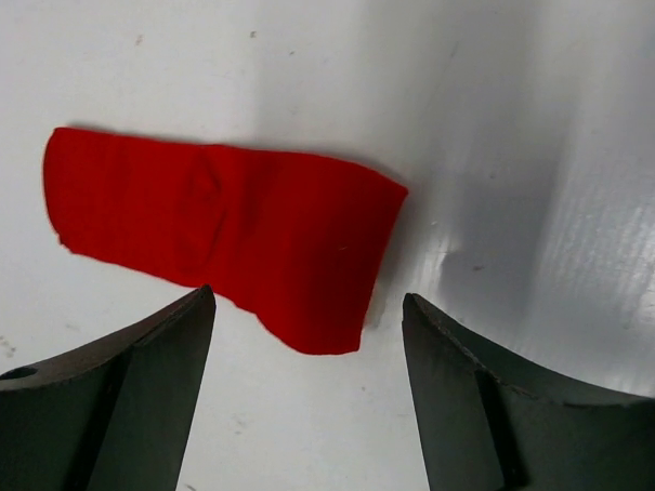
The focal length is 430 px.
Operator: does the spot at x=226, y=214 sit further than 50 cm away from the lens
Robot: no
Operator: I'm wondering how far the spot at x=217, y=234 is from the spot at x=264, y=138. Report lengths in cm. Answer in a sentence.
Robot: The distance is about 5.7 cm.
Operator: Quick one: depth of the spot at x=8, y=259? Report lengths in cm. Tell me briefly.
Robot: 33.1 cm.
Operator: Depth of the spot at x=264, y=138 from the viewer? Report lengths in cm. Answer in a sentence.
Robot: The camera is 20.0 cm from the spot at x=264, y=138.
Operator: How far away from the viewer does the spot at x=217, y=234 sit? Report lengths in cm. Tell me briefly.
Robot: Somewhere near 22.2 cm.
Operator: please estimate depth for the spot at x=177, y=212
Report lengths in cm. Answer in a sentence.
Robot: It's 23.2 cm away.
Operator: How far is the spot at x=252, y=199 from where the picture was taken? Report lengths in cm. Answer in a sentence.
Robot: It's about 20.4 cm away.
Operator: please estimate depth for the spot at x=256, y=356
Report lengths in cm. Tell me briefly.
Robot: Close to 22.8 cm.
